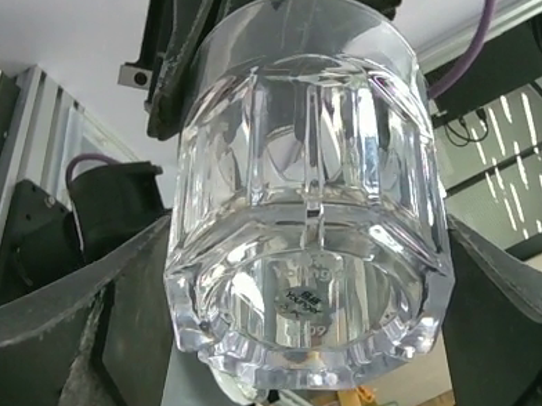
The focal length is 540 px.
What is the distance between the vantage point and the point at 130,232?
0.462m

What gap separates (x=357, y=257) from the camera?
4.27 inches

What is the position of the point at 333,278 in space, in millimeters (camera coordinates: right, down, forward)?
(13, 15, 113)

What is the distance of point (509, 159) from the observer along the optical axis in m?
4.584

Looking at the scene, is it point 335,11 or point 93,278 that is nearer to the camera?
point 93,278

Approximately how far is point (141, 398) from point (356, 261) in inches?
1.96

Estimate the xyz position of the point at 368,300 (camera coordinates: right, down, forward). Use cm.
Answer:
(2.1, 2.0, 11.5)

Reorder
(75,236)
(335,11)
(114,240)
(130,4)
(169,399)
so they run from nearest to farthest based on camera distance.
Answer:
(169,399)
(335,11)
(114,240)
(75,236)
(130,4)

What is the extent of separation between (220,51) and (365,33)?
0.138ft

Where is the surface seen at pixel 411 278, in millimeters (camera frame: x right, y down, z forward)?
(29, 15, 111)

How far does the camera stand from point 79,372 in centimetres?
6.0

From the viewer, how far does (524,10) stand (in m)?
0.760

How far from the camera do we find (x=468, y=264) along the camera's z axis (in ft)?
0.339

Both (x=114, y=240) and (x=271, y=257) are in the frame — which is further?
(x=114, y=240)

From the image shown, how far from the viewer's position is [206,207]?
0.387ft

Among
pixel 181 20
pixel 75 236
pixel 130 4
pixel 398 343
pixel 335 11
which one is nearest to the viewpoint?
pixel 398 343

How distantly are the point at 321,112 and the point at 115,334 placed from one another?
6.9cm

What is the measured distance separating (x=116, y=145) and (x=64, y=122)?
10.8cm

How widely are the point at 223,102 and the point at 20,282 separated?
0.438 meters

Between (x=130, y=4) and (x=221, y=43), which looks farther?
(x=130, y=4)

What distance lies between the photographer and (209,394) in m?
0.716

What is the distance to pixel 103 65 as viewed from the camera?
738 mm

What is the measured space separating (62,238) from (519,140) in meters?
4.743
